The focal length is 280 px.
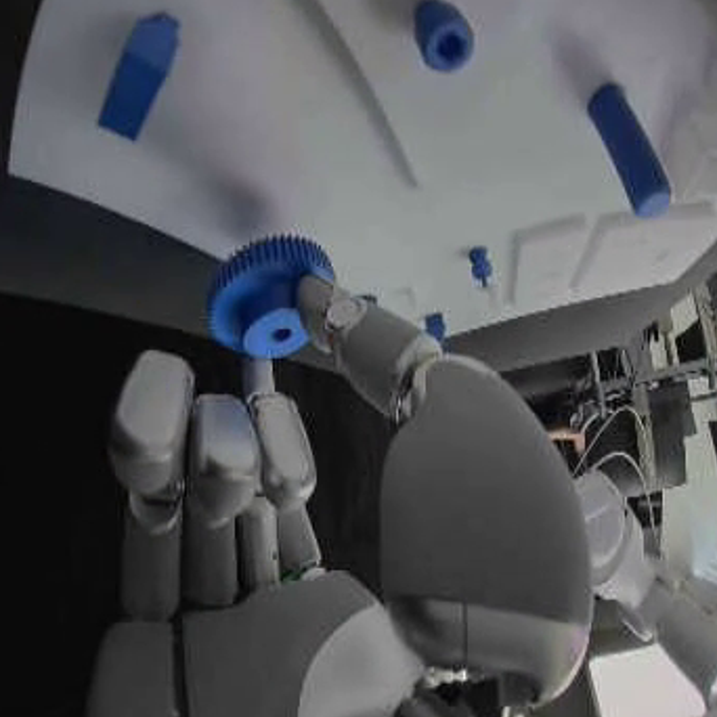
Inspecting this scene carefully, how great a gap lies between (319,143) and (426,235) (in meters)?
0.086

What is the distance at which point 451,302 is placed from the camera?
0.262 meters

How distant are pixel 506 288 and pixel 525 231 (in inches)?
3.24

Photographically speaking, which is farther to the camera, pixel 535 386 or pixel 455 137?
pixel 535 386

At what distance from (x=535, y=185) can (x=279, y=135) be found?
0.122m

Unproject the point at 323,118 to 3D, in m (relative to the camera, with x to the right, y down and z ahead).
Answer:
(-0.011, -0.071, 0.092)

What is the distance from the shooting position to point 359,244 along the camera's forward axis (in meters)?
0.168

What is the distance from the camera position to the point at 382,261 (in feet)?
0.612

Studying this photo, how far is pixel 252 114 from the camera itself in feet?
0.274

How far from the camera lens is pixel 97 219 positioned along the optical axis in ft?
0.316

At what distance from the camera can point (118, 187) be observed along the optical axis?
0.087m

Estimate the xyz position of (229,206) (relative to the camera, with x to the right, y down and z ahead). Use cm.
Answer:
(-5.9, -6.0, 12.0)

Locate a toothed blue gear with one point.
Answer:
(265, 300)

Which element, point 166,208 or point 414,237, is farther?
point 414,237

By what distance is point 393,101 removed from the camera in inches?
3.47

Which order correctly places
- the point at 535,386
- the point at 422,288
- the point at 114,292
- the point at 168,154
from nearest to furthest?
1. the point at 168,154
2. the point at 114,292
3. the point at 422,288
4. the point at 535,386

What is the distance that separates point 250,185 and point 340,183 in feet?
0.132

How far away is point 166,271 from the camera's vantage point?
0.153m
